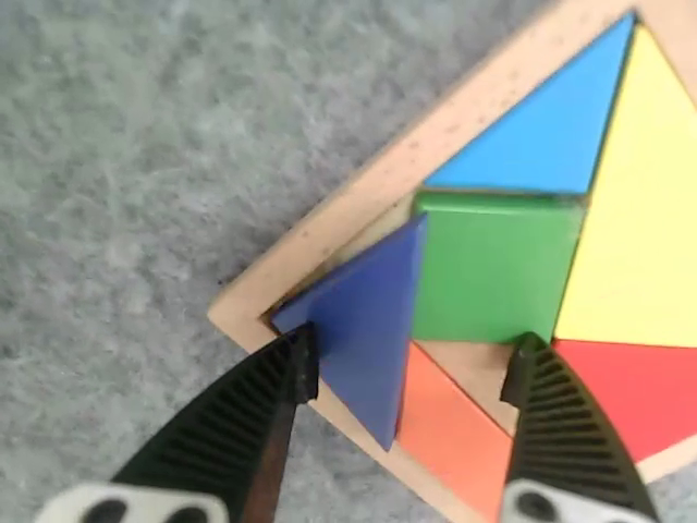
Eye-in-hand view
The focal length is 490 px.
Could you check if the tray at pixel (359, 213) is closer to the camera than 6 centimetres? Write 1 for yes and 0 for no.
0
From the camera, how far is point (396, 270)? In centimetres, please.
roughly 10.5 centimetres
Answer this for the image: point (33, 484) closer to the camera than point (606, 80)? Write 1 for yes and 0 for no.
0
For this image, determine the depth of point (330, 34). In centimetres, please.
roughly 10.0 centimetres
the camera and the light blue triangle at pixel (550, 135) more than 16 centimetres apart? Write 1 for yes and 0 for no.
0
